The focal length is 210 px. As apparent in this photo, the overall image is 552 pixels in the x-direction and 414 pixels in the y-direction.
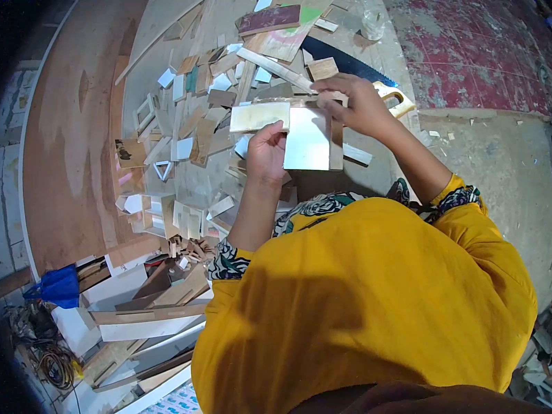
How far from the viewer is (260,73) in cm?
51.9

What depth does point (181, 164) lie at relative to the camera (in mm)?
660

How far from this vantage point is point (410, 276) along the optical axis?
0.529 ft

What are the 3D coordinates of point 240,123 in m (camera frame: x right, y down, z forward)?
(-0.064, -0.142, 0.340)

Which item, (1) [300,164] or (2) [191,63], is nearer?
(1) [300,164]

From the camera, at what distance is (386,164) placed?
474mm

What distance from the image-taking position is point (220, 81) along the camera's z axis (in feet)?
1.841

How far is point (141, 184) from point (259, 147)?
2.268 ft

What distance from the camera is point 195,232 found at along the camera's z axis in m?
0.657

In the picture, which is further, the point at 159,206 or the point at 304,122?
the point at 159,206

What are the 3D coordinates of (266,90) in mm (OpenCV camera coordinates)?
(-35, -322, 529)

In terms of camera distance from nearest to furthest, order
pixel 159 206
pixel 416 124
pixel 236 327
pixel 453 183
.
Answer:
pixel 236 327, pixel 453 183, pixel 416 124, pixel 159 206

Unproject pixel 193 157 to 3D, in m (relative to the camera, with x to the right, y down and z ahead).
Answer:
(-0.260, -0.154, 0.617)

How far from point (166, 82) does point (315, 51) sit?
530 mm

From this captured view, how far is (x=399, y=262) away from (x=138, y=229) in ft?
3.177

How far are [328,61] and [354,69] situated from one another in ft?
0.234

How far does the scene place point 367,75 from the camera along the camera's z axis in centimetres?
43.7

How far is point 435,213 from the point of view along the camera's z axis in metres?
0.277

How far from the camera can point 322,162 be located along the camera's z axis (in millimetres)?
335

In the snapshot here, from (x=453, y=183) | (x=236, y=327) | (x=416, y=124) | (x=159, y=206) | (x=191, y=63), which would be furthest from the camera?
(x=159, y=206)

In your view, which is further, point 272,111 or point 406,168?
point 272,111

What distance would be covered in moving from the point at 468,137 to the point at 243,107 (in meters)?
1.381

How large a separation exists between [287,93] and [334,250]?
441 millimetres
